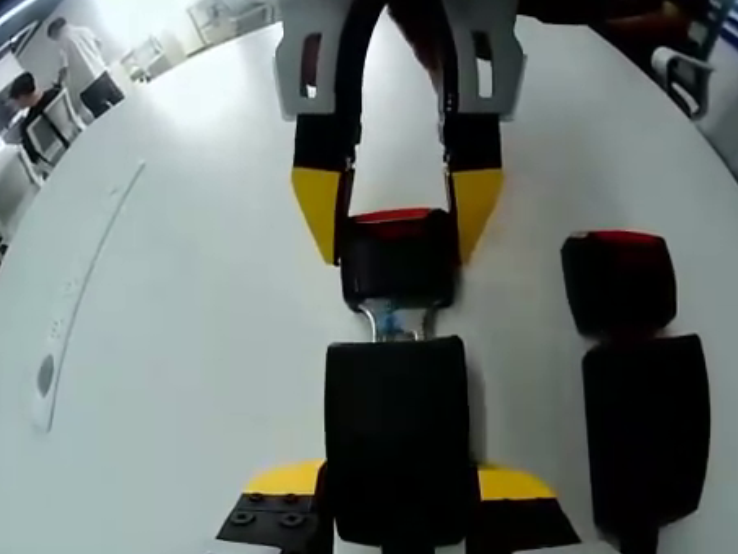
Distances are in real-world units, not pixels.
How long would a straight line from point <369, 39> to point <287, 70> be? Answer in a sentence.
Answer:
That's roughly 3.6 cm.
How long would a straight line from point <585, 209> to point <566, 400> be? Answer in a sentence.
Answer:
That's roughly 10.5 cm.
How long would a straight line from point <592, 225> to point <119, 152> be? Answer in a sentence.
Answer:
That's roughly 49.9 cm.
